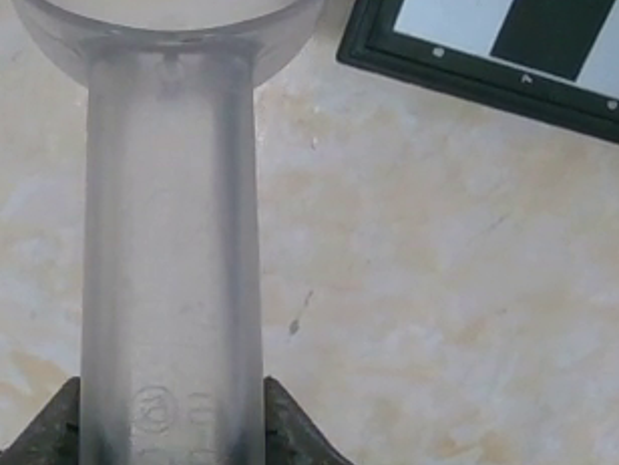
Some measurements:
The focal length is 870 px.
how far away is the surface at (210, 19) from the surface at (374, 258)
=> approx. 24.1 centimetres
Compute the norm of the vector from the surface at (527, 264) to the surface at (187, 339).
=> approx. 28.9 centimetres
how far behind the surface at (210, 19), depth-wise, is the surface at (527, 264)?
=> approx. 25.2 centimetres
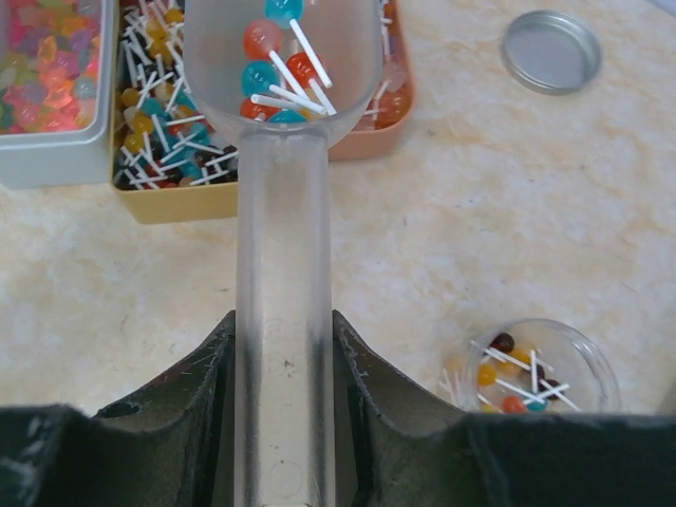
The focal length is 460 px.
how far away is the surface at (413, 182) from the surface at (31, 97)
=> approx. 30.2 centimetres
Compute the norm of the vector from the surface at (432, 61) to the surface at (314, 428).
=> approx. 37.9 centimetres
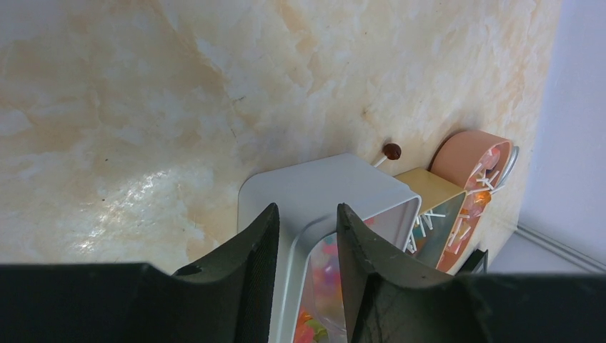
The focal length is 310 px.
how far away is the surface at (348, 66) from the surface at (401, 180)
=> approx. 13.6 centimetres
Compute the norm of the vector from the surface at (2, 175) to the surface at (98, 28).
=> approx. 6.3 centimetres
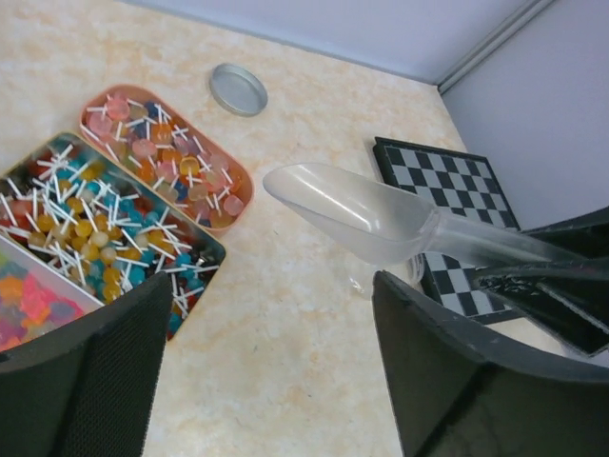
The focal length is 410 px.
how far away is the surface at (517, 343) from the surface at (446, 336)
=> approx. 1.3 centimetres
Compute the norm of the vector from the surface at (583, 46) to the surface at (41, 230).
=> approx. 88.9 centimetres
